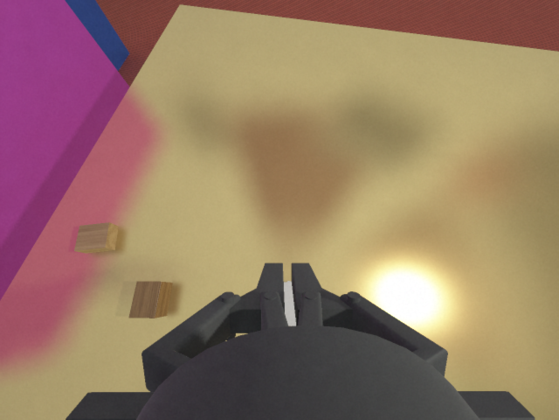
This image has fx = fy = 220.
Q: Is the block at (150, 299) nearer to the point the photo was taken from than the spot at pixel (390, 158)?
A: Yes.
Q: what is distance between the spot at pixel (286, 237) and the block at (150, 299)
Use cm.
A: Around 17.3 centimetres, point to point.
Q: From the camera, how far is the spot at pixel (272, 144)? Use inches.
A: 13.9 inches, roughly.
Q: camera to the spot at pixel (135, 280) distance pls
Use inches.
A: 11.2 inches.
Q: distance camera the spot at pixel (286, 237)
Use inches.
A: Somewhere near 11.8 inches.
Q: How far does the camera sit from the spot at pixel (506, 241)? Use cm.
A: Roughly 29.3 centimetres.
